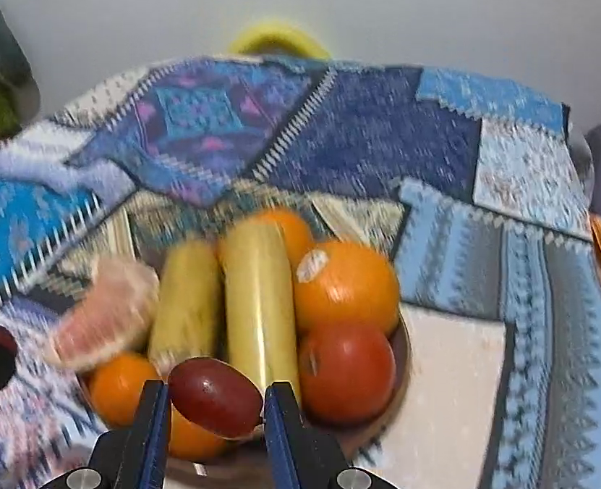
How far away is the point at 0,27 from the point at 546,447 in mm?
1696

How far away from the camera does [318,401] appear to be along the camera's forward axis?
197 millimetres

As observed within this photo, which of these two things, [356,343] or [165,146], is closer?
[356,343]

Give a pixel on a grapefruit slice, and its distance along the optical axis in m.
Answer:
(107, 327), 0.221 m

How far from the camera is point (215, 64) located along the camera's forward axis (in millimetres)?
580

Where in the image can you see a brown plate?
(401, 348)

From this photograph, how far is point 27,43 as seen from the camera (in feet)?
4.129

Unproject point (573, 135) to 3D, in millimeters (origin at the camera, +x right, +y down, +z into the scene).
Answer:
(410, -166, 561)

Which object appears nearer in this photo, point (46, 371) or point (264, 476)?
point (264, 476)

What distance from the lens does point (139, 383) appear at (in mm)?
181

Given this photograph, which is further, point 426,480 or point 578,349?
point 578,349

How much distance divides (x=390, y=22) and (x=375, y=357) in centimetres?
119.9

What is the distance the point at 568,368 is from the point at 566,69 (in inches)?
49.82

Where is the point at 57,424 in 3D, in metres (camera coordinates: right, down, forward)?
(-0.133, 0.100, 0.208)

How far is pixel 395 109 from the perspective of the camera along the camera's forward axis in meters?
0.489

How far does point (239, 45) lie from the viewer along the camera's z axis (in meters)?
1.228

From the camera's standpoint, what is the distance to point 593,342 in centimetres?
24.7

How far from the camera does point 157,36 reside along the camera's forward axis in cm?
124.7

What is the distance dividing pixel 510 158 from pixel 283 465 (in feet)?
1.403
